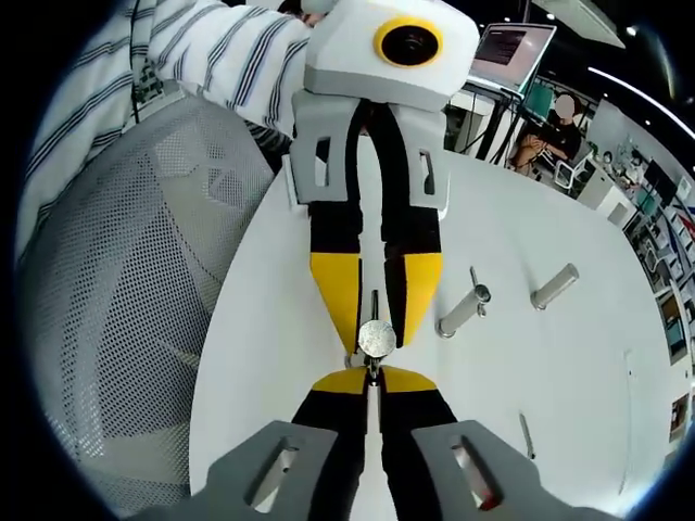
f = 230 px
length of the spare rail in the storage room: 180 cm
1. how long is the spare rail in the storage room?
180 cm
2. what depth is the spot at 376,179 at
roughly 29.9 cm
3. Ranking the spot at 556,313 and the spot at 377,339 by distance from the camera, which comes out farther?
the spot at 556,313
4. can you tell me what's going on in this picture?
two grippers with yellow tips meet around a small metal part above a white table, with a few other metal pieces lying on it and a busy room in the background.
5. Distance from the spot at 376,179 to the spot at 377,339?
roughly 24.6 cm
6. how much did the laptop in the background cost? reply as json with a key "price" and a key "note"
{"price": null, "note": "can't tell the price from a photo"}
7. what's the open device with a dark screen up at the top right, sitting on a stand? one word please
laptop
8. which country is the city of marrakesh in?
marrakesh is in morocco.
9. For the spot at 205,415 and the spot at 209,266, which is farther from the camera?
the spot at 209,266
